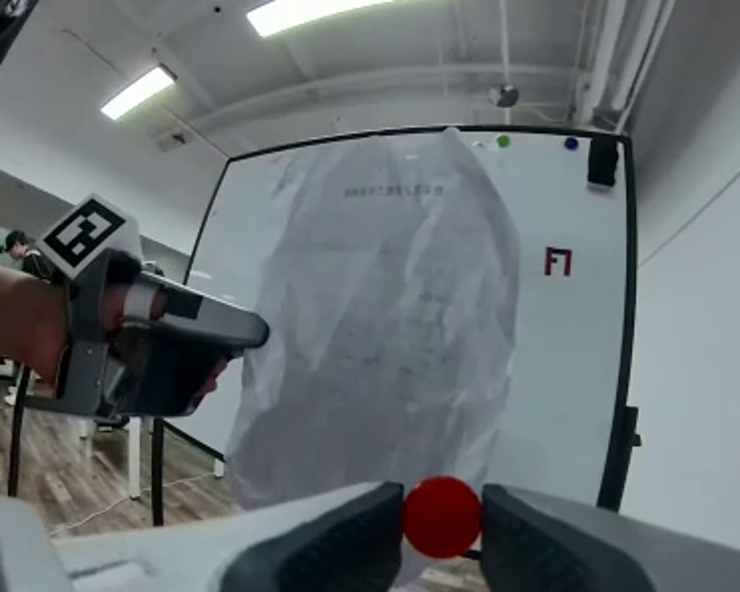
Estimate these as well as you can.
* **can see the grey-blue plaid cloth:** NO
* **the spot at (222,182) distance from lens (mm):** 1033
* **whiteboard visible:** YES
* **small round red magnet (x, y):** (445,515)
